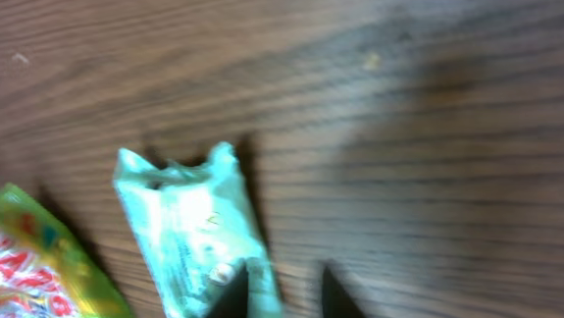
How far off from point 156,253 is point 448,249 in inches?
5.30

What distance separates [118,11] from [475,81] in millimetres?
171

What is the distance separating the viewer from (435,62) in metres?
0.12

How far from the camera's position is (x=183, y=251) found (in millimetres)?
147

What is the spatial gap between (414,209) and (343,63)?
7.1 cm

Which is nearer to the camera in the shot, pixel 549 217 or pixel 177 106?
pixel 549 217

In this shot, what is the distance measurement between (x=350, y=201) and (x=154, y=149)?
0.12 meters

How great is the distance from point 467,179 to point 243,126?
102mm

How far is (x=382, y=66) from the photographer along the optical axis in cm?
12.7

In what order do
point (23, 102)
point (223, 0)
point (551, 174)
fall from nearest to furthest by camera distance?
point (551, 174), point (223, 0), point (23, 102)

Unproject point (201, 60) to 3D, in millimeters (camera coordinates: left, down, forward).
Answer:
(39, -48, 156)

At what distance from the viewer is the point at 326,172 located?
0.15 metres

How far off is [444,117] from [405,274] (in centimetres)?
7.7

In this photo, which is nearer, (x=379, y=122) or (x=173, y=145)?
(x=379, y=122)

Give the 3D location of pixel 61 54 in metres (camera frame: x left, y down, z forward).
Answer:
(0.131, -0.062, 0.188)

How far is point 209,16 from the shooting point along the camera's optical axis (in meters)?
0.15

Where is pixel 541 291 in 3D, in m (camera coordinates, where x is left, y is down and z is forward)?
(-0.109, 0.056, 0.131)

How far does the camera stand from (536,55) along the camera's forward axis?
108 mm

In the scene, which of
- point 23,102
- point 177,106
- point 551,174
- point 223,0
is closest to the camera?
point 551,174

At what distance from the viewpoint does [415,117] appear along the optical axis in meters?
0.13

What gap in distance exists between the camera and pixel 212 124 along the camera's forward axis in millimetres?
165

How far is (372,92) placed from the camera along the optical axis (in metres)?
0.13

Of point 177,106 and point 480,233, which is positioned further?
point 177,106
